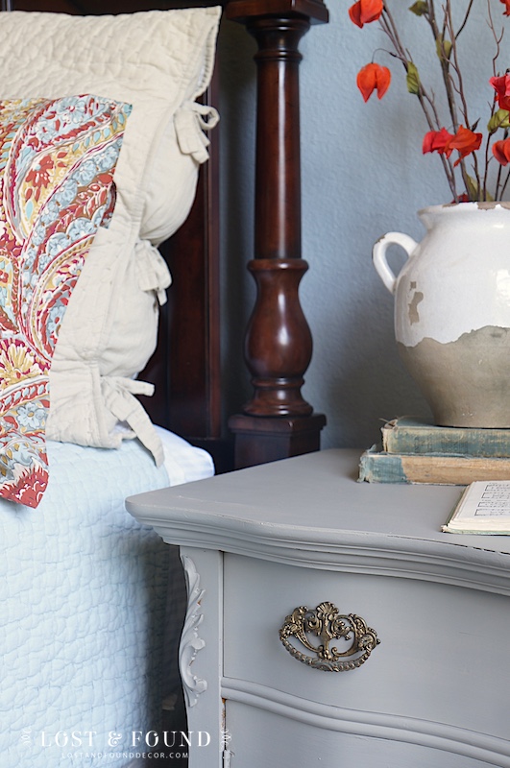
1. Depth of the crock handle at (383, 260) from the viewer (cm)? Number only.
179.0
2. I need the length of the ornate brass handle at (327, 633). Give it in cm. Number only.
9.8
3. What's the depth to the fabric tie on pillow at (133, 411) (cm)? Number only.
181.2
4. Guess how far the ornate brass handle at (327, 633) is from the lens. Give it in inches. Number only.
58.0
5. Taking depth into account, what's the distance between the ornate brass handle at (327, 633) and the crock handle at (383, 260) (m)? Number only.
0.533
